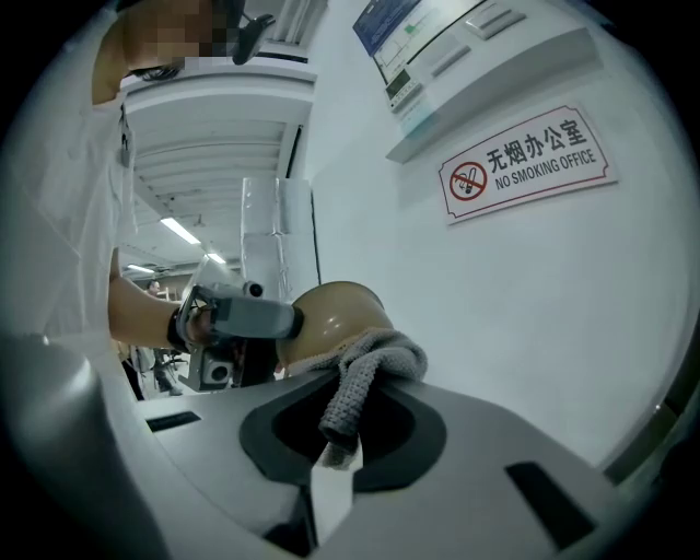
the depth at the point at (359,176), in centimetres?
about 46.4 centimetres
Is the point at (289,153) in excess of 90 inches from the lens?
no
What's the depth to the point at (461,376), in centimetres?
about 24.3 centimetres
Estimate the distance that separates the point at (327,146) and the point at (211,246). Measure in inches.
about 144.5 inches
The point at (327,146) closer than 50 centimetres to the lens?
no
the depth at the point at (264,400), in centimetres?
about 5.8 centimetres
